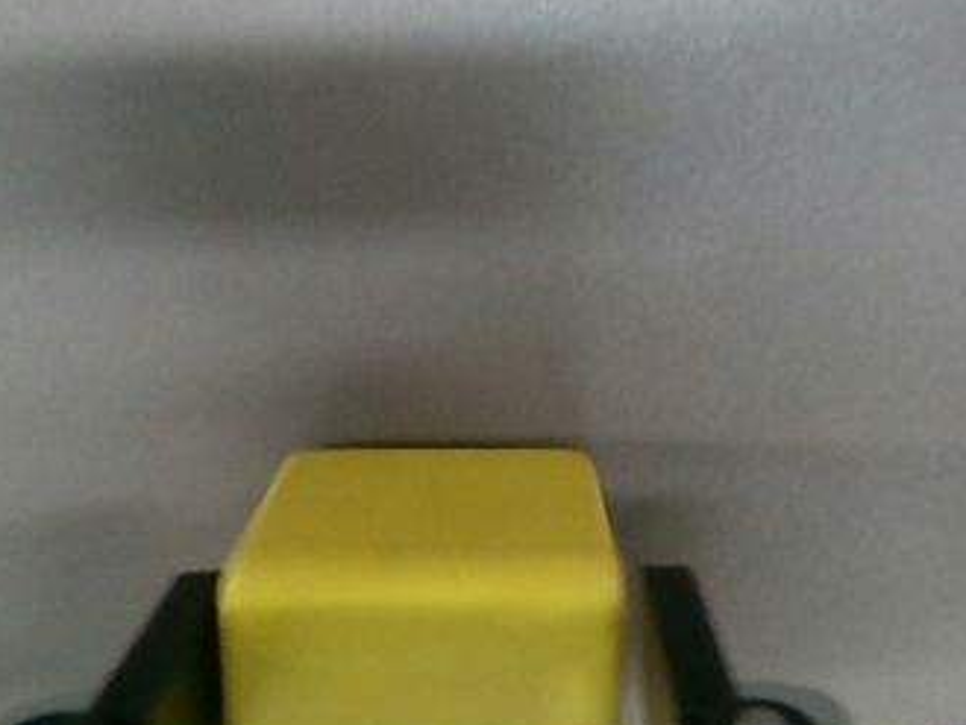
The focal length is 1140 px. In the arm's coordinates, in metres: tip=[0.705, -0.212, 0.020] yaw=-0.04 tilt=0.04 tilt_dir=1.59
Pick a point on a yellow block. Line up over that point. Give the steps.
Yellow block: pixel (415, 673)
Spot straight below the gripper: (434, 620)
Offset right in the image ≈ -0.001 m
Offset up in the image ≈ 0.007 m, ignoring height (the point only appears below the landing spot because of the viewpoint)
Image right, in the arm's axes = (cos(yaw), sin(yaw)) = (cos(-0.04), sin(-0.04)) = (0.999, -0.040)
Image up, in the arm's axes = (-sin(yaw), cos(yaw)) = (0.040, 0.999)
Move = offset right × image right + offset up × image up = -0.001 × (0.999, -0.040) + 0.007 × (0.040, 0.999) = (-0.001, 0.007) m
New position = tip + move = (0.705, -0.212) + (-0.001, 0.007) = (0.704, -0.205) m
Length of the move = √((-0.001)² + 0.007²) = 0.007 m
Already lined up (within 0.02 m)? 0.007 < 0.02, so yes
